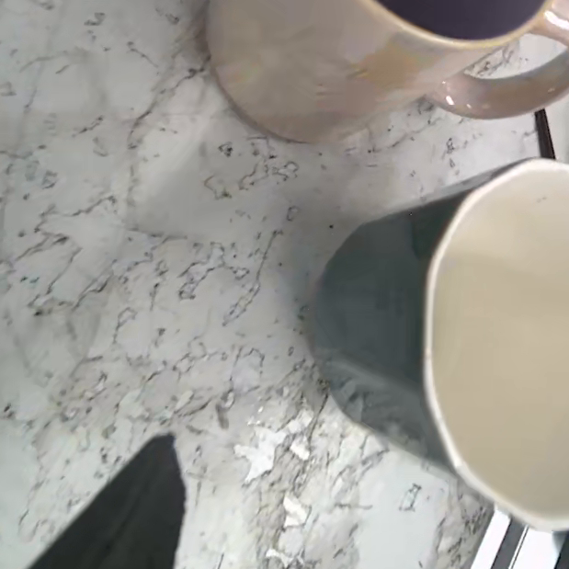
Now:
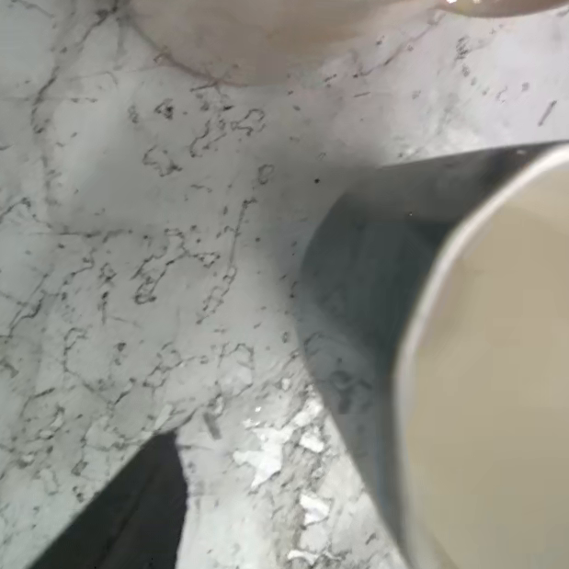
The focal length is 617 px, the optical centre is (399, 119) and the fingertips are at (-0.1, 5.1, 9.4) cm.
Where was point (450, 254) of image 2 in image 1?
[445, 242]
